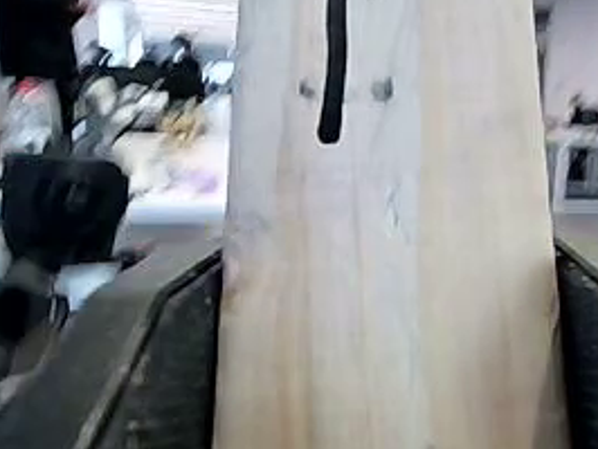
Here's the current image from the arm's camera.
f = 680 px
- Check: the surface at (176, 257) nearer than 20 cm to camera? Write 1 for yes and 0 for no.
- 1
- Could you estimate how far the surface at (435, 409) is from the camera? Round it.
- approx. 8 cm
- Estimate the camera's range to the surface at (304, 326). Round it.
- approx. 8 cm
